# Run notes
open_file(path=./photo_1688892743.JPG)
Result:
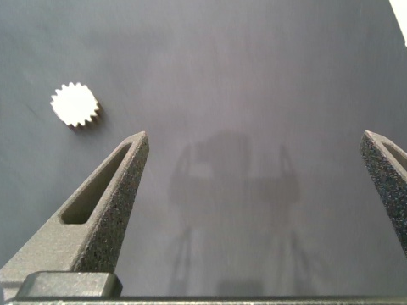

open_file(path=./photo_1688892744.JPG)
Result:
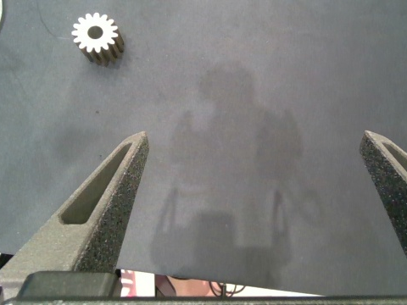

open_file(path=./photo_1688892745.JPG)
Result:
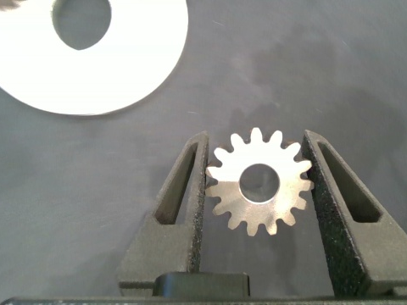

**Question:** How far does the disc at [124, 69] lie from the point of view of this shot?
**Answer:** 19.9 centimetres.

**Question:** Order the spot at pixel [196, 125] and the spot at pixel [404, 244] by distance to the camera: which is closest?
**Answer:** The spot at pixel [404, 244].

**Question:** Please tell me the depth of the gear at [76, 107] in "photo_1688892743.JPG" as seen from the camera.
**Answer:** 30.7 centimetres.

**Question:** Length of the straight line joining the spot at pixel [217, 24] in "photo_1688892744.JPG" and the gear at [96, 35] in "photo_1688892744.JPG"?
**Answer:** 12.5 centimetres.

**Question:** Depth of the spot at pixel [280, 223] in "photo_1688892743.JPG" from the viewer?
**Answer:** 26.9 centimetres.

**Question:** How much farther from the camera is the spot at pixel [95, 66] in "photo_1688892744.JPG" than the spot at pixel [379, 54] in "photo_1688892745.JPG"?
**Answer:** 9.4 centimetres.

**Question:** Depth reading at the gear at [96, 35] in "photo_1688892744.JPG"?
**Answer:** 28.1 centimetres.

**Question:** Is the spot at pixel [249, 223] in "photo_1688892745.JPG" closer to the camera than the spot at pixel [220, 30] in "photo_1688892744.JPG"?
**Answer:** Yes.

